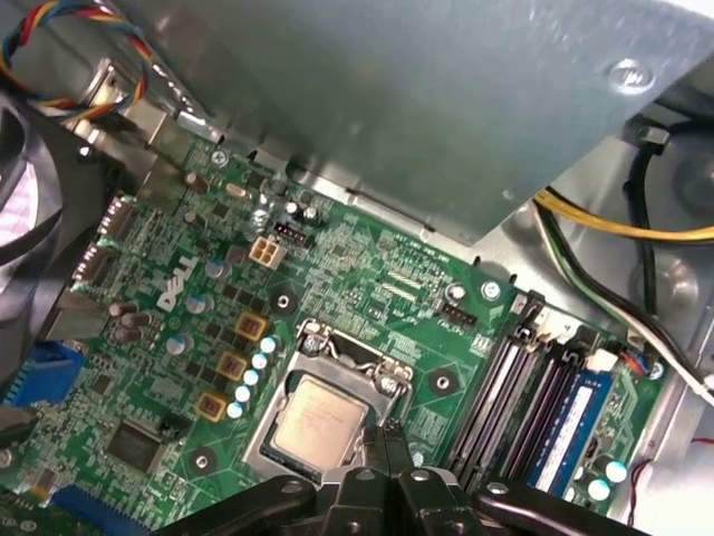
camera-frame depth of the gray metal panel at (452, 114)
9.8 centimetres

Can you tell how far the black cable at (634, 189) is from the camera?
19.9 centimetres

